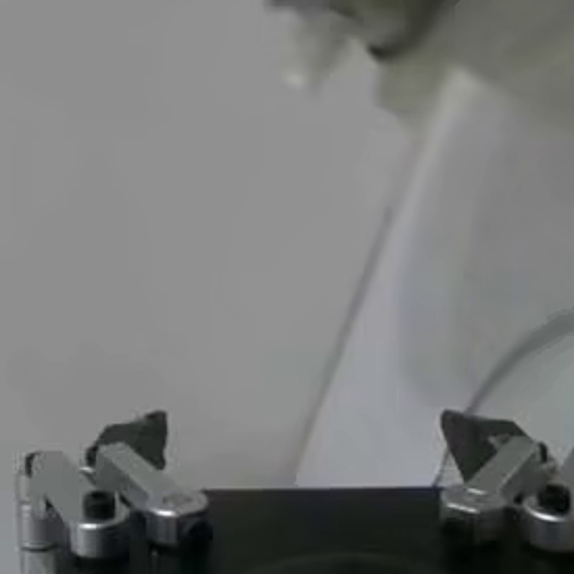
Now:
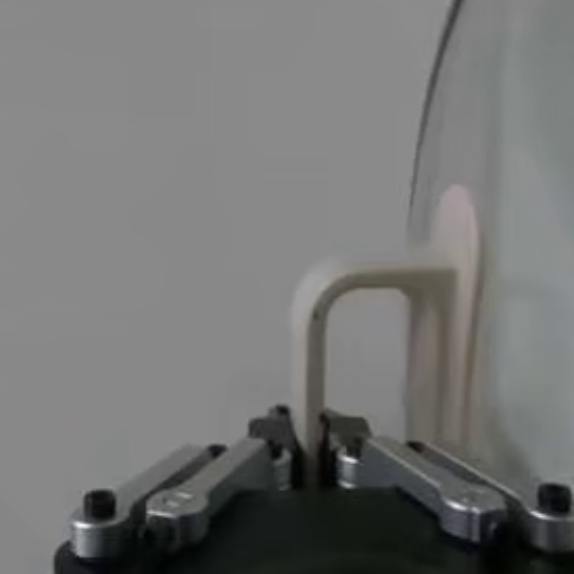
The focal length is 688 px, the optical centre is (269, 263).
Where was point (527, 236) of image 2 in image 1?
[373, 363]
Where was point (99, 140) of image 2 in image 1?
[63, 151]
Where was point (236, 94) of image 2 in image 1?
[192, 161]
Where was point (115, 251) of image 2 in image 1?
[40, 247]
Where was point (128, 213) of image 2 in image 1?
[64, 220]
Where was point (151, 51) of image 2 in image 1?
[136, 98]
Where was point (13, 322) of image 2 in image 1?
out of view
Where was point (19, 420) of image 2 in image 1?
out of view
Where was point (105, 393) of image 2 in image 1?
out of view
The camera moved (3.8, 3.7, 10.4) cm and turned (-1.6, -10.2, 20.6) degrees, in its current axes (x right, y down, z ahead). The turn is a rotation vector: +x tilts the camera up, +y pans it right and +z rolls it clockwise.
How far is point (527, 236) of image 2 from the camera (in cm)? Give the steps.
Match in image 1: (373, 363)
Lens distortion: small
With the camera's turn undone = (373, 363) rotated by (1.6, 10.2, -20.6) degrees = (527, 281)
Disparity in y = 281 − 236 = 45 px
Pixels from centre = 281 − 263 = 18 px
Depth = (focal length × move down − pixels from centre × move ahead) / disparity = (688 × 3.7 − 18 × 10.4) / 45 = (2545.6 − 187.2) / 45 = 2358.4 / 45 = 52.4 cm
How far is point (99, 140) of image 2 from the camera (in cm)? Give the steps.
Match in image 1: (63, 151)
Lens distortion: small
With the camera's turn undone = (63, 151) rotated by (1.6, 10.2, -20.6) degrees = (160, 192)
Disparity in x = 160 − 99 = 61 px
Pixels from centre = 160 − 269 = -109 px
Depth = (focal length × move right − pixels from centre × move ahead) / disparity = (688 × 3.8 − (-109) × 10.4) / 61 = (2614.4 − (-1133.6)) / 61 = 3748 / 61 = 61.4 cm
